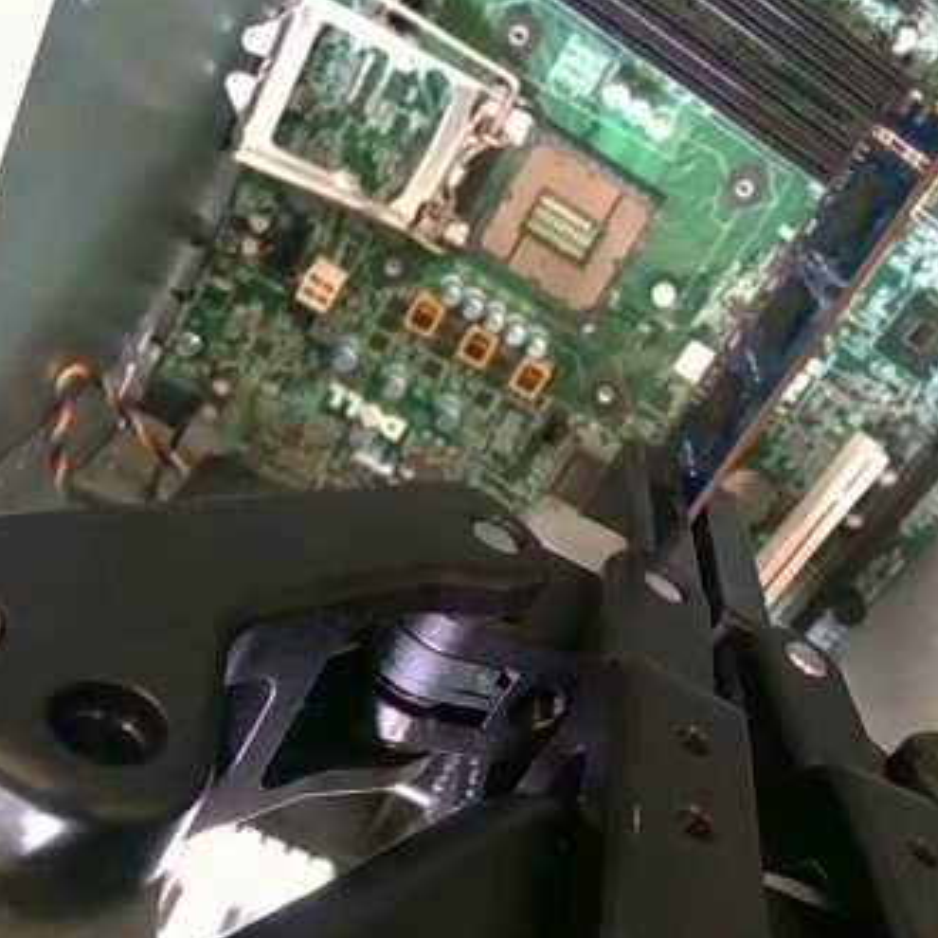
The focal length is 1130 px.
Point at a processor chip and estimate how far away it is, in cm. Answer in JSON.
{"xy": [569, 220], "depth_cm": 32.8}
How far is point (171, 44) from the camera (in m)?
0.236
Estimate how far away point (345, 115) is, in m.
0.313
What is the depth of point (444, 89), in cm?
31.1
